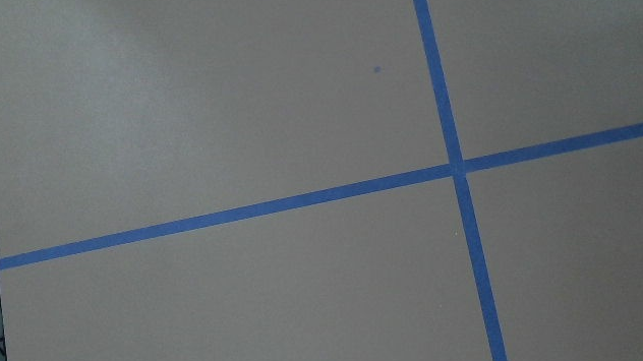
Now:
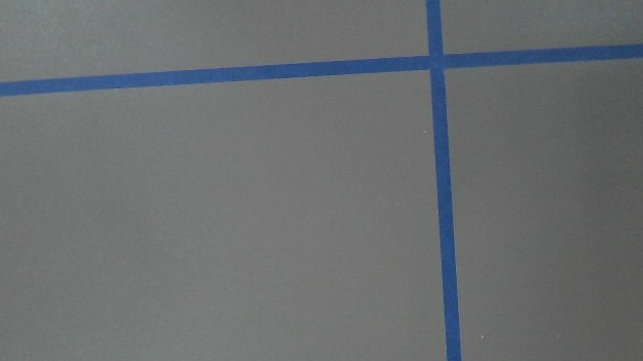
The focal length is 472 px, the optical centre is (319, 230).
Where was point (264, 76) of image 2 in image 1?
[303, 203]
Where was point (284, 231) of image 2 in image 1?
[338, 340]
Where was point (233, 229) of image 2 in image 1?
[292, 343]
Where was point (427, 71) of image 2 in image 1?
[450, 178]
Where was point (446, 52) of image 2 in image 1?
[464, 158]
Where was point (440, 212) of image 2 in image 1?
[482, 306]
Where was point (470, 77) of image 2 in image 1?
[491, 177]
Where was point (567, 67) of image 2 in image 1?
[585, 154]
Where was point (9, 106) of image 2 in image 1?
[96, 257]
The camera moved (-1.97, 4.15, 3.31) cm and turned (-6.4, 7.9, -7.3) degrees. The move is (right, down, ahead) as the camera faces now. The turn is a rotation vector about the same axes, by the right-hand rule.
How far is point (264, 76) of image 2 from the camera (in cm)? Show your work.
In image 1: (303, 203)
Lens distortion: small
With the camera's turn undone = (303, 203) rotated by (6.4, -7.9, 7.3) degrees = (244, 143)
Disparity in y = 143 - 76 = 67 px
Pixels from centre = 143 - 230 = -87 px
Depth = (focal length * move down - pixels from centre * move ahead) / disparity = (472 * 4.15 - (-87) * 3.31) / 67 = (1958.8 - (-287.97)) / 67 = 2246.77 / 67 = 33.5 cm
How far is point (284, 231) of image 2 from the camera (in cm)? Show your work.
In image 1: (338, 340)
Lens distortion: small
With the camera's turn undone = (338, 340) rotated by (6.4, -7.9, 7.3) degrees = (262, 284)
Disparity in y = 284 - 231 = 53 px
Pixels from centre = 284 - 230 = 54 px
Depth = (focal length * move down - pixels from centre * move ahead) / disparity = (472 * 4.15 - 54 * 3.31) / 53 = (1958.8 - 178.74) / 53 = 1780.06 / 53 = 33.6 cm
